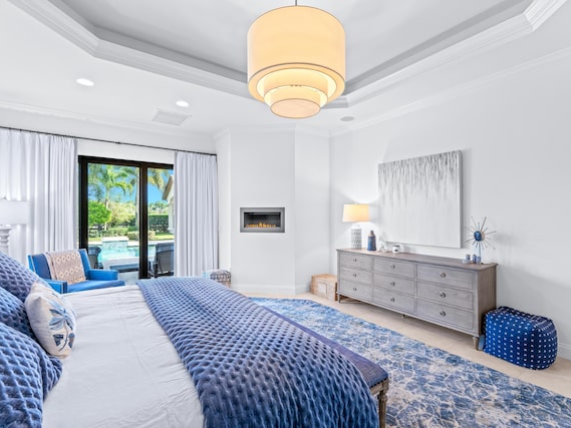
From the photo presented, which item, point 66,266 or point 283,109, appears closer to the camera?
point 283,109

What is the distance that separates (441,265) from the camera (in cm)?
309

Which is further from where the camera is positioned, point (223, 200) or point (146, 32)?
point (223, 200)

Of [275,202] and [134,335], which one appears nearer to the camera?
[134,335]

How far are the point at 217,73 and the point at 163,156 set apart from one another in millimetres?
2212

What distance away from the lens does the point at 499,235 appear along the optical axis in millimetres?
3056

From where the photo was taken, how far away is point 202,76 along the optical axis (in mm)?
3363

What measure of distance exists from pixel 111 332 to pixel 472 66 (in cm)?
362

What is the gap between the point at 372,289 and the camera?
385 centimetres

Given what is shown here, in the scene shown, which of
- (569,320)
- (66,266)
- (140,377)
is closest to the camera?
(140,377)

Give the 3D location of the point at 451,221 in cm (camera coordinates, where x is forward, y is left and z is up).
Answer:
(343, -190, -8)

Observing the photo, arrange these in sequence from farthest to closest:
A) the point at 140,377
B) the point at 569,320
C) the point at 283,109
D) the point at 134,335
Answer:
the point at 569,320, the point at 283,109, the point at 134,335, the point at 140,377

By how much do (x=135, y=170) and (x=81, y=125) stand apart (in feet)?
3.07

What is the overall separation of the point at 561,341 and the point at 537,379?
0.64m

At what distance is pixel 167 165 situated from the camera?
17.3 ft

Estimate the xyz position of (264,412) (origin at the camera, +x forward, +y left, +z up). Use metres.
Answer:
(1.06, 0.07, -0.69)

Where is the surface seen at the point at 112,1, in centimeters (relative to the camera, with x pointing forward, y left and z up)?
(247, 136, 168)

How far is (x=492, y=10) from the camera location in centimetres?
244

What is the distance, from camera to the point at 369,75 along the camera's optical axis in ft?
11.7

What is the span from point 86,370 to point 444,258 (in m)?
3.45

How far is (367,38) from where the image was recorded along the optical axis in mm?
2876

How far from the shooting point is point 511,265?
2.96 meters

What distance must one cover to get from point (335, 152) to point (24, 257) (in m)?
4.58
